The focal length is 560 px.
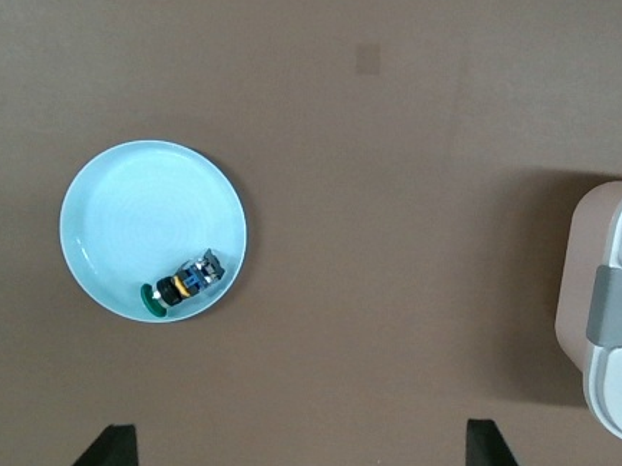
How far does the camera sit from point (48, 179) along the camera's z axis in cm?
57.6

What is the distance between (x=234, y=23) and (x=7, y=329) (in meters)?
0.397

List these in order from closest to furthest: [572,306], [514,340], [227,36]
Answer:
[572,306]
[227,36]
[514,340]

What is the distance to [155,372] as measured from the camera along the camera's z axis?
0.607 metres

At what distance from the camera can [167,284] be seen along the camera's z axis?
0.559 m

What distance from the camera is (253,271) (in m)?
0.586

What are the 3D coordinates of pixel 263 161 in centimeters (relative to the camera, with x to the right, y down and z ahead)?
(-4.7, -7.3, 56.6)

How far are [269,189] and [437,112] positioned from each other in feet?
0.614

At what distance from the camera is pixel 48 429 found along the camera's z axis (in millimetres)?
622

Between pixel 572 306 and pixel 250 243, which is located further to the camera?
pixel 250 243

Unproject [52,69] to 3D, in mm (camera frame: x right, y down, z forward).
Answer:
(-255, -162, 557)

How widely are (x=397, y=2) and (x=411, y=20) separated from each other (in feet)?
0.075

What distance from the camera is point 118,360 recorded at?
60.6 cm

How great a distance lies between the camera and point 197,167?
0.566 m

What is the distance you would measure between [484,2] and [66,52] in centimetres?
41.4

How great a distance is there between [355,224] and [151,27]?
0.918 feet

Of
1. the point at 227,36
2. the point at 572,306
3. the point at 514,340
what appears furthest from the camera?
the point at 514,340

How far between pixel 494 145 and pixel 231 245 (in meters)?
0.287

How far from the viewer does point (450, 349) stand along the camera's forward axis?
0.593m

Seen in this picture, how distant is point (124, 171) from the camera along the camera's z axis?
57.1 centimetres

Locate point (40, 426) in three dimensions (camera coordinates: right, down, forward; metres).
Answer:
(-0.293, 0.211, 0.622)

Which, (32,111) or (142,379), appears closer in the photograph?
(32,111)
